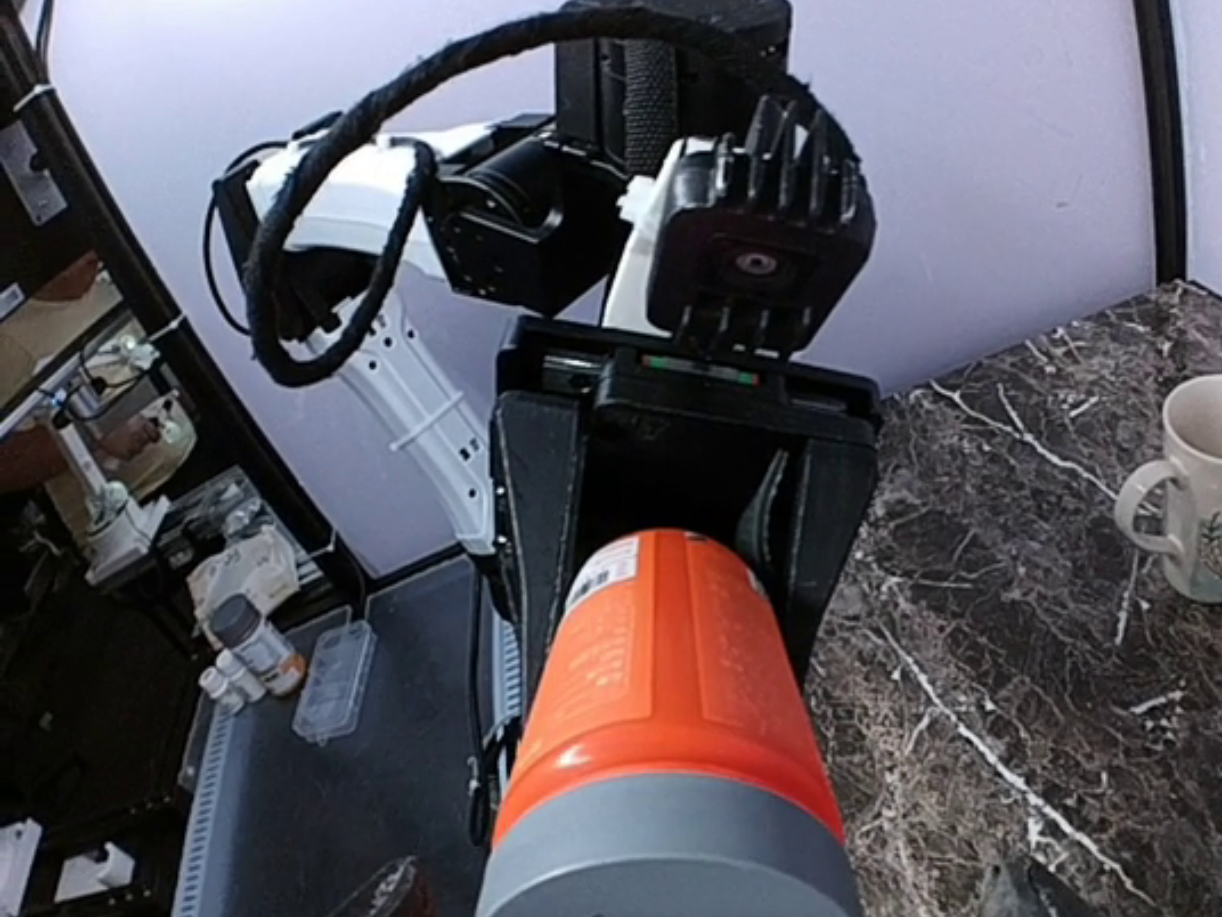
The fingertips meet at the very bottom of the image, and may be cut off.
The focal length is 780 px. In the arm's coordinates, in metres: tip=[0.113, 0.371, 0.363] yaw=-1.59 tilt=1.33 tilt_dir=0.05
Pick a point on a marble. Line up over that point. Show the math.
Marble: pixel (1020, 692)
Where the gripper would land: (710, 906)
Error right in the picture ≈ 0.110 m
Error up in the picture ≈ 0.254 m
Picture right, in the arm's axes = (cos(yaw), sin(yaw)) = (cos(-1.59), sin(-1.59)) = (-0.019, -1.000)
Picture up, in the arm's axes = (-sin(yaw), cos(yaw)) = (1.000, -0.019)
Move = error right × picture right + error up × picture up = 0.110 × (-0.019, -1.000) + 0.254 × (1.000, -0.019) = (0.252, -0.115) m
Target = tip + move = (0.113, 0.371) + (0.252, -0.115) = (0.365, 0.256) m
Distance to move = √(0.252² + (-0.115)²) = 0.277 m
Lined up before the move (within 0.02 m)? 0.277 ≥ 0.02, so no
